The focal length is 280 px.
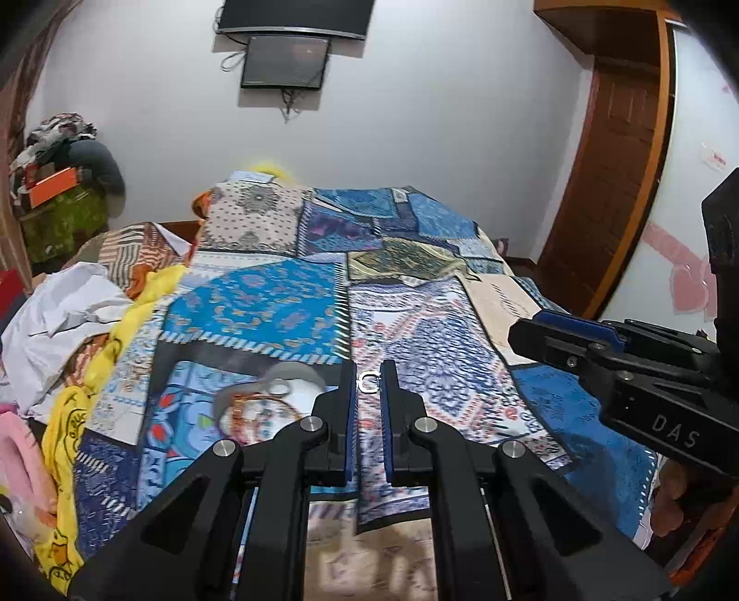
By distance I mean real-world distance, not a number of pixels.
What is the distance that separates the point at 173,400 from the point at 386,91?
153.7 cm

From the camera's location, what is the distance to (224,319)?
0.930 feet

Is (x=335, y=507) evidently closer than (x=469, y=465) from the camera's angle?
No

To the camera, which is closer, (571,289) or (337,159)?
(337,159)

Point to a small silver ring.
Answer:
[369,382]

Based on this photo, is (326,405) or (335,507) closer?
(326,405)

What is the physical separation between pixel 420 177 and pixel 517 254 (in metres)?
1.127

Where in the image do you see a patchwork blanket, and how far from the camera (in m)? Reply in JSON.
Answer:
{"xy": [259, 306], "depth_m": 0.329}

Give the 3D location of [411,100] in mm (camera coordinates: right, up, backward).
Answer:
(220, 1050, -1235)

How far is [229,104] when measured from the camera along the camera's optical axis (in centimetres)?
102.3

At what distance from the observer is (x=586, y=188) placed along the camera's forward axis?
149.2 cm

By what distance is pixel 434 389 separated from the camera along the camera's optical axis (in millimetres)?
232

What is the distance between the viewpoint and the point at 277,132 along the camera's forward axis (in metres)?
1.188

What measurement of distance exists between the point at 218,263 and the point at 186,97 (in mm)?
1168

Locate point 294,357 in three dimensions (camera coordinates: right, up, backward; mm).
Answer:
(-80, -62, -288)

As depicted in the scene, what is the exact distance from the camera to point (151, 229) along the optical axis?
2.396ft

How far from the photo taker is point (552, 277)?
6.201ft

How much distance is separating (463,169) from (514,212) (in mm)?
587

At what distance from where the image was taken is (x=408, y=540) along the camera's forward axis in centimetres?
12.5
